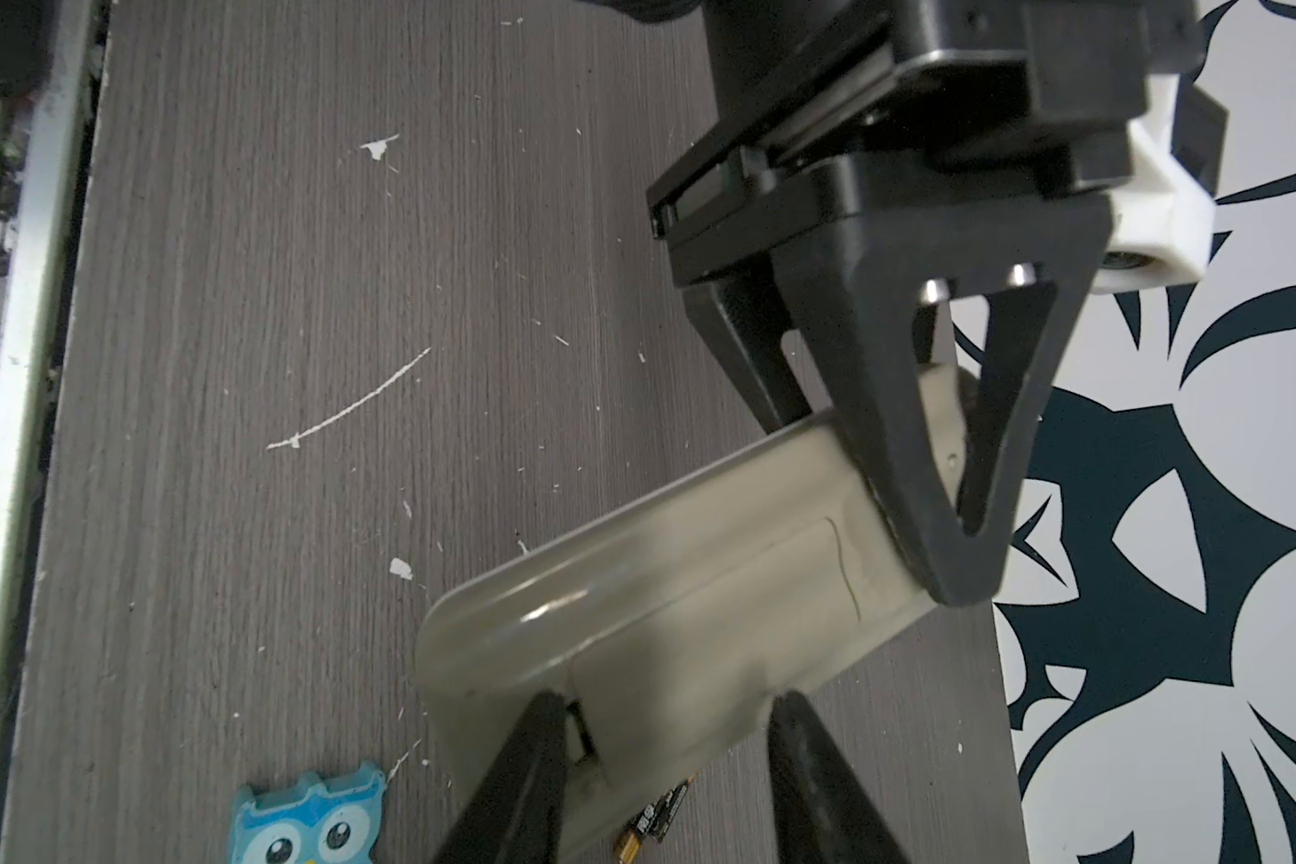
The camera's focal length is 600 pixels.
Question: Would shifting the remote control to the right, in the camera's view, reduce its clearance from the blue owl tile @ (307, 841)?
Options: no | yes
Answer: no

Question: In a depth map where nearer surfaces are rendered brighter, which of the remote control or the blue owl tile @ (307, 841) would appear darker?
Options: the remote control | the blue owl tile
Answer: the blue owl tile

Question: Suppose the photo fades out column by column, beginning on the right. Is the blue owl tile @ (307, 841) gone before the middle of the picture?
Options: yes | no
Answer: no

